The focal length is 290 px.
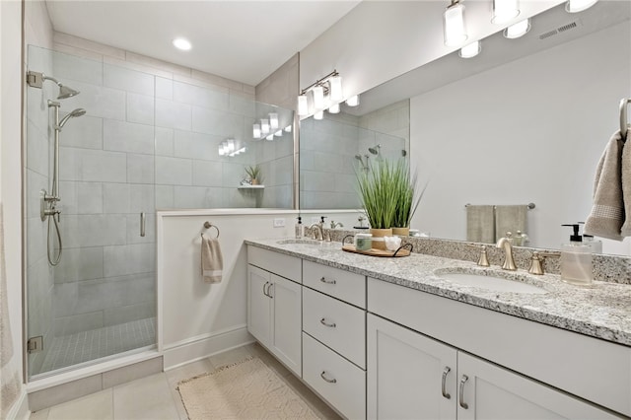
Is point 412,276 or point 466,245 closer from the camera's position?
point 412,276

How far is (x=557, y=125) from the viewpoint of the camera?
1171 millimetres

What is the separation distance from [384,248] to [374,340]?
0.56 metres

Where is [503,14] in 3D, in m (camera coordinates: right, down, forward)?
(0.86, -0.89, 1.33)

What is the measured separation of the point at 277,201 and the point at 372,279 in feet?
5.64

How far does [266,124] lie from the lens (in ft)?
9.34

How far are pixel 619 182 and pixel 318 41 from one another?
93.1 inches

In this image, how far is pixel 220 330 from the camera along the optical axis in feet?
7.33

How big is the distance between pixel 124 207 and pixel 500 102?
99.4 inches

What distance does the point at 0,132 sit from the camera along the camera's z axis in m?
1.29

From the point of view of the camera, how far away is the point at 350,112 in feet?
7.29

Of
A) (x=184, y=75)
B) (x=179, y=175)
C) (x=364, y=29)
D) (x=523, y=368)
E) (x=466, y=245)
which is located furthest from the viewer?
(x=184, y=75)

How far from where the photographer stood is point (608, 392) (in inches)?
25.4

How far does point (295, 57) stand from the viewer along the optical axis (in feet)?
9.30

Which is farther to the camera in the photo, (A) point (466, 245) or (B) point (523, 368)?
(A) point (466, 245)

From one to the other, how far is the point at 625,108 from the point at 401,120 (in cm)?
105

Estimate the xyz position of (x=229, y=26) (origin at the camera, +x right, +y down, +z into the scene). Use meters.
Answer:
(-0.70, -1.49, 2.36)

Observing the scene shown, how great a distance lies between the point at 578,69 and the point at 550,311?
0.98 m

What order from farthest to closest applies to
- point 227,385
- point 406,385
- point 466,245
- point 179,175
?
point 179,175
point 227,385
point 466,245
point 406,385

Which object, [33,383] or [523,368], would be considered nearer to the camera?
[523,368]

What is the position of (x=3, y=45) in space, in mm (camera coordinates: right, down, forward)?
(-1420, -747, 1325)

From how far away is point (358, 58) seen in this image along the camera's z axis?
218cm

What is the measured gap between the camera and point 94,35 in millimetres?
2463
